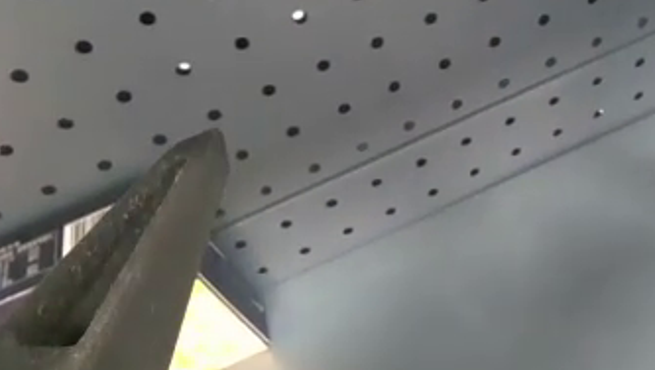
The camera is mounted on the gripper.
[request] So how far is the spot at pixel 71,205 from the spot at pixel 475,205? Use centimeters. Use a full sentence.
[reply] The estimated distance from the spot at pixel 475,205 to the spot at pixel 71,205 is 19.3 cm.
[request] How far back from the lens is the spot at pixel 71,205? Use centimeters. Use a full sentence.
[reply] The camera sees the spot at pixel 71,205 at a depth of 29.2 cm.
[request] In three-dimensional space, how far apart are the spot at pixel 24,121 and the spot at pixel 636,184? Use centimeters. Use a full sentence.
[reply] The distance separating the spot at pixel 24,121 and the spot at pixel 636,184 is roughly 27.7 cm.
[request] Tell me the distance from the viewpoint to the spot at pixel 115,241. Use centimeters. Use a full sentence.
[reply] Along the camera's viewing axis, the spot at pixel 115,241 is 9.8 cm out.
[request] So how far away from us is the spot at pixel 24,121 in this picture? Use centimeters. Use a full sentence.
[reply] By my estimate, the spot at pixel 24,121 is 26.1 cm from the camera.
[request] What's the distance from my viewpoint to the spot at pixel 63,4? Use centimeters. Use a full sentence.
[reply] The spot at pixel 63,4 sits 23.5 cm from the camera.
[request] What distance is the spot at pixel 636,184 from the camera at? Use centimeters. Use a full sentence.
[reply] The distance from the camera to the spot at pixel 636,184 is 31.7 cm.
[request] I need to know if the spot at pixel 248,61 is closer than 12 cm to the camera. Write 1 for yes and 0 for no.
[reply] 0
